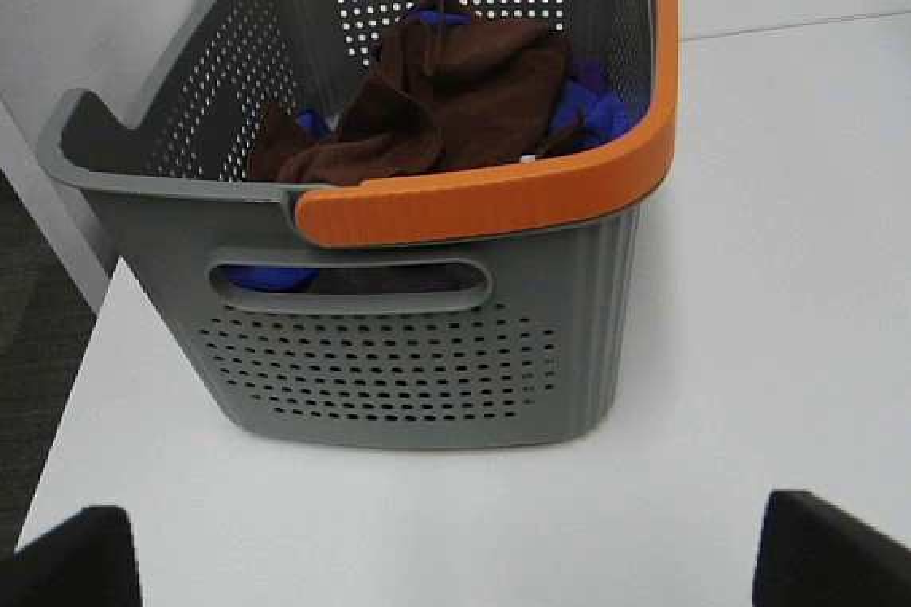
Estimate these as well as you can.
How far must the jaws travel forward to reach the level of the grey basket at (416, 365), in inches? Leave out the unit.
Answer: 9.5
